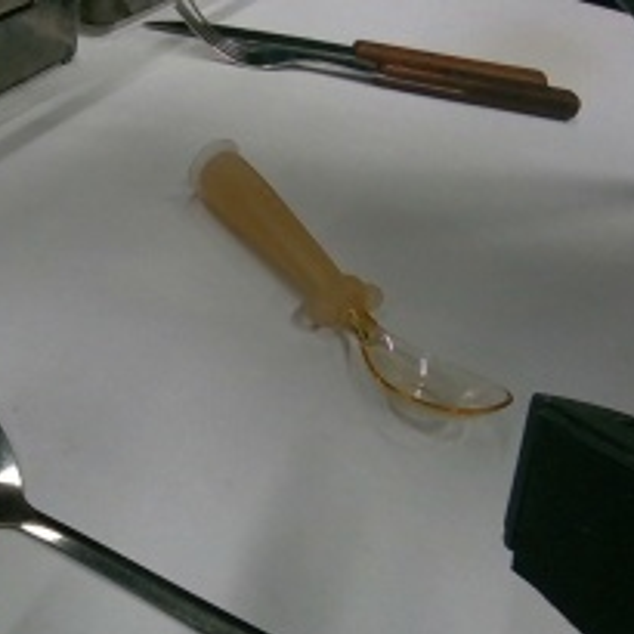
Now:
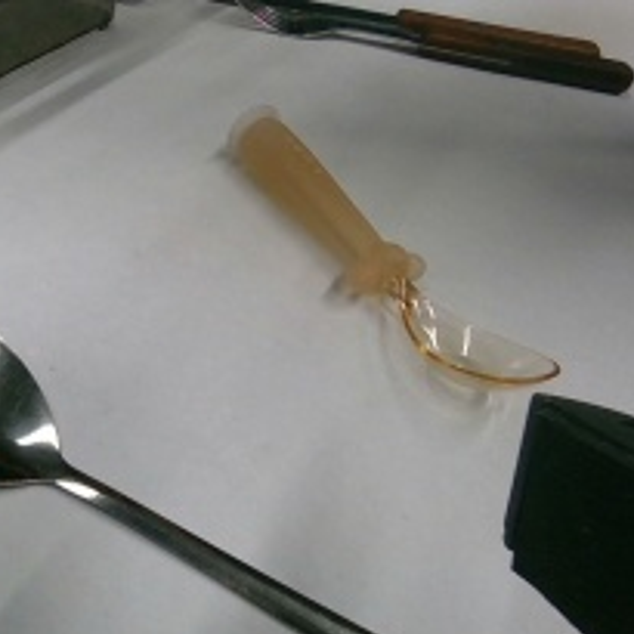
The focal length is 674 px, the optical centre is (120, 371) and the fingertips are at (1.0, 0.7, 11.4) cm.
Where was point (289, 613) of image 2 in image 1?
out of view
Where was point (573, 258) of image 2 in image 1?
[525, 286]
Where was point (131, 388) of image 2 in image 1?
[94, 426]
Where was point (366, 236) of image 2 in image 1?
[325, 268]
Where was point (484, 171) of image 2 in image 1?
[438, 201]
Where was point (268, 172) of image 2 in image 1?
[229, 206]
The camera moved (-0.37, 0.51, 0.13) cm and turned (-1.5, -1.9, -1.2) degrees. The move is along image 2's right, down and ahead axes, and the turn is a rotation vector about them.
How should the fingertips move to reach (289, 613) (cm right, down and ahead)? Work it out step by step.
Match in image 1: out of view, so can't triangulate
Depth: about 13.4 cm
Right of the camera = (x - centre x) * depth / focal length = (289 - 120) * 13.4 / 674 = 3.4 cm
Down from the camera = (y - centre y) * depth / focal length = (613 - 371) * 13.4 / 674 = 4.8 cm
Offset = (right, down, depth) - fingertips = (3.4, 4.8, 13.4) - (1.0, 0.7, 11.4) = (2.4, 4.1, 2.0) cm
Between the fingers? no
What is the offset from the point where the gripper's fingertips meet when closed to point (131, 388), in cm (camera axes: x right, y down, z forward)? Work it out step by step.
Match in image 1: (94, 426)
Lens distortion: small
Without the rotation = (94, 426) rotated by (1.5, 1.9, 1.2) degrees = (115, 408)
Disparity in y = 408 - 388 = 20 px
Pixels from centre = 408 - 371 = 37 px
Depth = (focal length * move down - pixels from centre * move ahead) / disparity = (674 * 0.51 - 37 * 0.13) / 20 = (343.74 - 4.81) / 20 = 338.93 / 20 = 16.9 cm
Right of the camera = (x - centre x) * depth / focal length = (131 - 120) * 16.9 / 674 = 0.3 cm
Down from the camera = (y - centre y) * depth / focal length = (388 - 371) * 16.9 / 674 = 0.4 cm
Offset = (right, down, depth) - fingertips = (0.3, 0.4, 16.9) - (1.0, 0.7, 11.4) = (-0.7, -0.3, 5.5) cm
Between the fingers? no
